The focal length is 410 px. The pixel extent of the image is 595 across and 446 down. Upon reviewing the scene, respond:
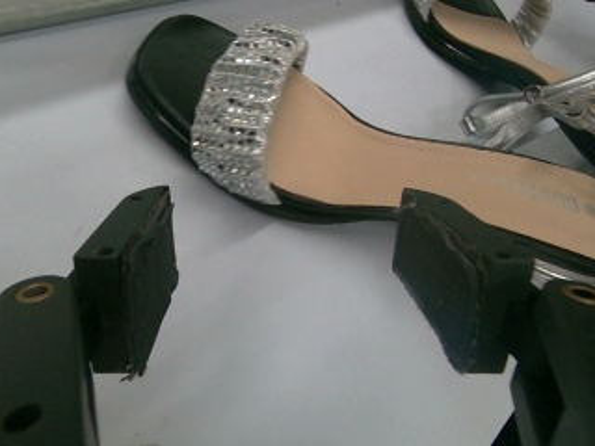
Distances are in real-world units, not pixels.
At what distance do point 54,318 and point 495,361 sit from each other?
8.2 centimetres

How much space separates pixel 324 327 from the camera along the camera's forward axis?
0.17m

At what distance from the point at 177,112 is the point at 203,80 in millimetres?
22

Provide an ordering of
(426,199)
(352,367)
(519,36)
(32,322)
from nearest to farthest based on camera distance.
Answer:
(32,322), (426,199), (352,367), (519,36)

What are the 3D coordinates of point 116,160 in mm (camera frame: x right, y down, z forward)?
(-79, -27, 169)

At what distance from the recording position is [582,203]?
182mm

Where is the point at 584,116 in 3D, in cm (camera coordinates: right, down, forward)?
(14.4, -5.4, 21.7)

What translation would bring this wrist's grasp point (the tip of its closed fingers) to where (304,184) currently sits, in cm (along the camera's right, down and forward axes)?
(0.8, -1.2, 6.6)

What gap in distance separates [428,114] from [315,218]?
0.13 meters

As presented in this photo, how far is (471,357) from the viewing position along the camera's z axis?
0.08m

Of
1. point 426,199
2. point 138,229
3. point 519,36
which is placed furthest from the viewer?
point 519,36

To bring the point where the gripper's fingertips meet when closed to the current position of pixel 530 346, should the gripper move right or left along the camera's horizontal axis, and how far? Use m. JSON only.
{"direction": "right", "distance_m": 0.046}

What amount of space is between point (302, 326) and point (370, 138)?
0.320ft

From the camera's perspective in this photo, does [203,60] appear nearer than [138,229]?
No

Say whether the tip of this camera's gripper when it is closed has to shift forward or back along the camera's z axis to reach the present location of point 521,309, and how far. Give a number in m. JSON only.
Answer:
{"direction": "back", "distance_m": 0.029}

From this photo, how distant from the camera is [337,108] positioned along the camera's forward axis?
20.9 cm

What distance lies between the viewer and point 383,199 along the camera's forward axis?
175mm

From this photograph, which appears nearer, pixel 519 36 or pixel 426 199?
pixel 426 199

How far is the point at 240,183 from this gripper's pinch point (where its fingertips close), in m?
0.06

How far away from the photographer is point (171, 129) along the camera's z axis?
0.17 meters

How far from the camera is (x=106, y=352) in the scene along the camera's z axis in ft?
0.24

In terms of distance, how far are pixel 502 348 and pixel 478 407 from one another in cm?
11.2

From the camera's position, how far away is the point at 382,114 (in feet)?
0.82

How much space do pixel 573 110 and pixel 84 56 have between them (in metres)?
0.25

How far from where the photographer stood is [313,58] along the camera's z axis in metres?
0.25

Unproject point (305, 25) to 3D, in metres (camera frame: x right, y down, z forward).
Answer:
(0.005, -0.131, 0.268)

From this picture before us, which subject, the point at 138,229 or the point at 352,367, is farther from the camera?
the point at 352,367
